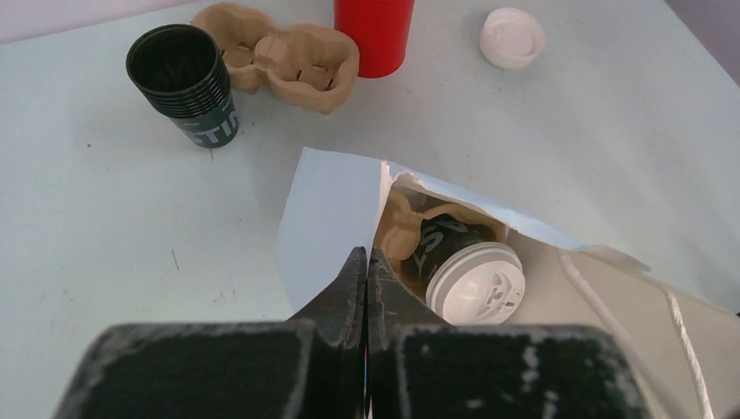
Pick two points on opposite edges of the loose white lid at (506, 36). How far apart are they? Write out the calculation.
Physical span ≈ 9.2 cm
Edge pixels: (483, 25), (539, 53)
Span in the image = √((539 − 483)² + (53 − 25)²) = 63 px
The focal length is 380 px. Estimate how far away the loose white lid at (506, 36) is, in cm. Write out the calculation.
Depth = focal length × physical span / span in the image = 380 × 9.2 / 63 = 55.5 cm
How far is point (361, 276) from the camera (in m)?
0.11
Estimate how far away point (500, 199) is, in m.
0.49
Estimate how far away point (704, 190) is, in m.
0.52
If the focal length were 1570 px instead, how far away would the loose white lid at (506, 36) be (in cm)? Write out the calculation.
Depth = focal length × physical span / span in the image = 1570 × 9.2 / 63 = 229.3 cm
